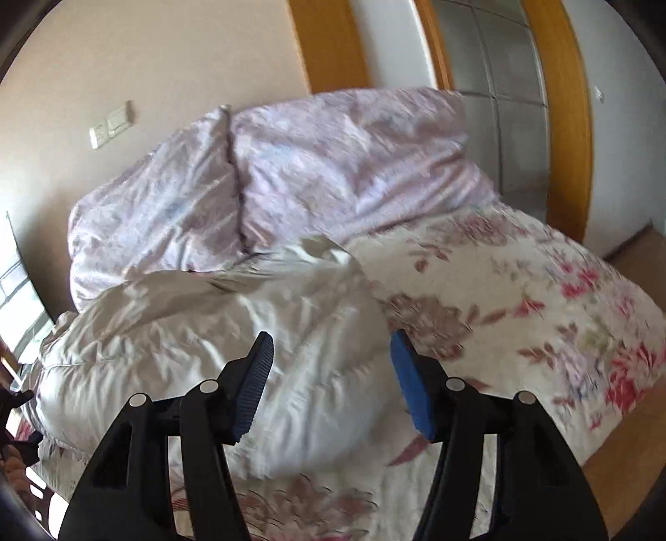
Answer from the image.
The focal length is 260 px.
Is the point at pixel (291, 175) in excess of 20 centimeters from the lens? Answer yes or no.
yes
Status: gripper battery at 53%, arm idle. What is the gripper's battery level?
The gripper's battery is at 53%.
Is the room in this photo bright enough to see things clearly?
Yes, it is fairly well lit.
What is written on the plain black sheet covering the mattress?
The sheet isn't plain black; it is a pale cream colour with a floral pattern, and no writing can be seen on it.
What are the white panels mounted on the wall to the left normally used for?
They are normally used for switching lights or other electrics on and off.
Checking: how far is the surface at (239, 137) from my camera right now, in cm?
about 47.2 centimeters
